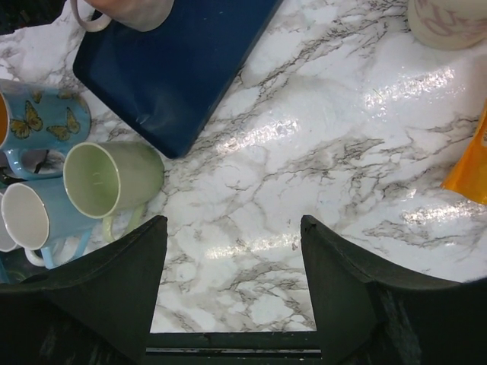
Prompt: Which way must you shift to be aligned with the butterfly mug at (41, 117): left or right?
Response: Hmm, left.

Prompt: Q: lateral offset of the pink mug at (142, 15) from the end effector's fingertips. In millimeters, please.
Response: Close to 112 millimeters left.

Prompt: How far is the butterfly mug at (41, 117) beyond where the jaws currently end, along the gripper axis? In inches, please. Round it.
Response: About 9 inches.

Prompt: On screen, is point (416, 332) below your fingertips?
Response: Yes.

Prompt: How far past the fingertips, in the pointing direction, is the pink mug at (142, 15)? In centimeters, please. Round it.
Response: It's 29 centimeters.

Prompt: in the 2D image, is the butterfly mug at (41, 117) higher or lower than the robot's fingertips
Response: In the 2D image, the butterfly mug at (41, 117) appears higher than the robot's fingertips.

